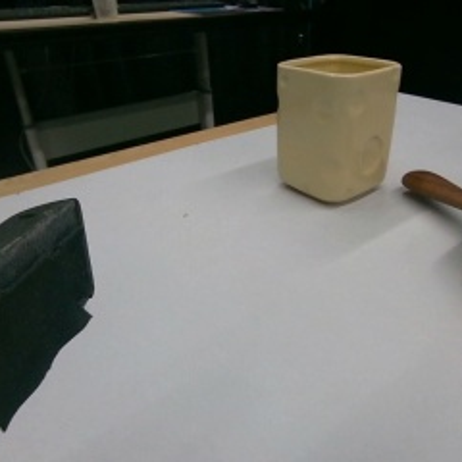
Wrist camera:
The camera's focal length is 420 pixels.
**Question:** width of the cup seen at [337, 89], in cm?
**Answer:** 9.6 cm

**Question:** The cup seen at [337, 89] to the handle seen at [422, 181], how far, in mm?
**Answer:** 111 mm

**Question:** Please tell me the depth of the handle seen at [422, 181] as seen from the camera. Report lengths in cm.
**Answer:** 35.2 cm

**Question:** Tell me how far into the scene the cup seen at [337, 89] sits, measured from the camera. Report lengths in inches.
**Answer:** 12.1 in

